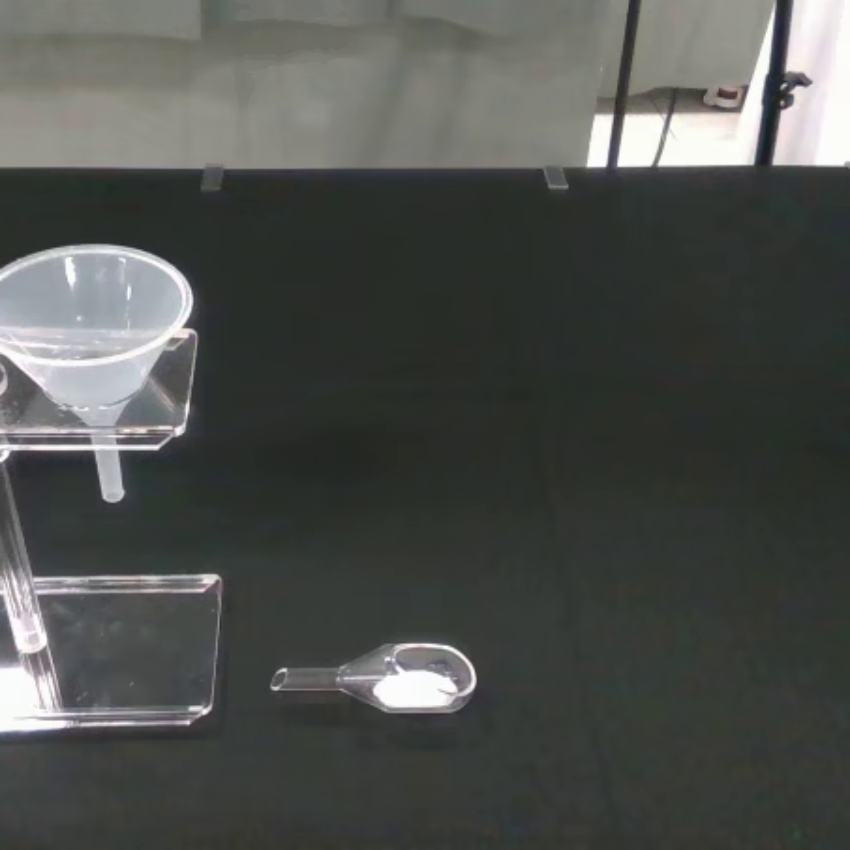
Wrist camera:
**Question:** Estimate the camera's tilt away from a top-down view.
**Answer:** About 50°

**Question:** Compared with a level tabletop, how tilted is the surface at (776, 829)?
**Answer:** About 0°

